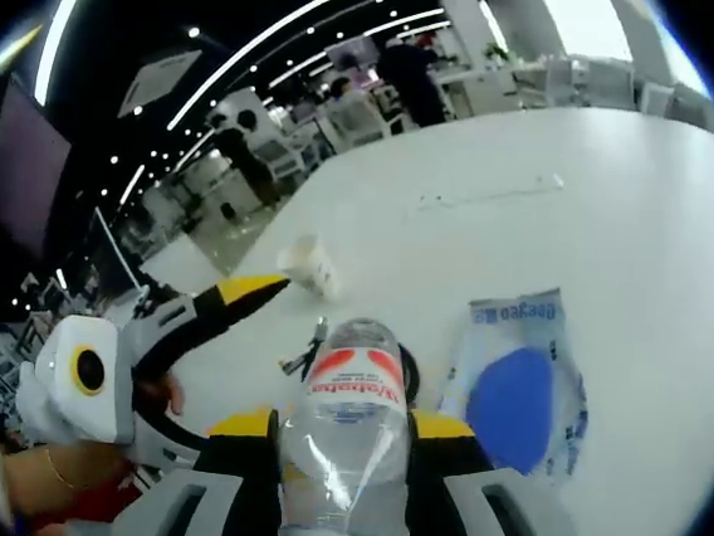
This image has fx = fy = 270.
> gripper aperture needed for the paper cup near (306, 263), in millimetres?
55 mm
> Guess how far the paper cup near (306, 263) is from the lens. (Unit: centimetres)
34.3 cm
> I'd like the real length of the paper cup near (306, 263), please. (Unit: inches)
3.8 in
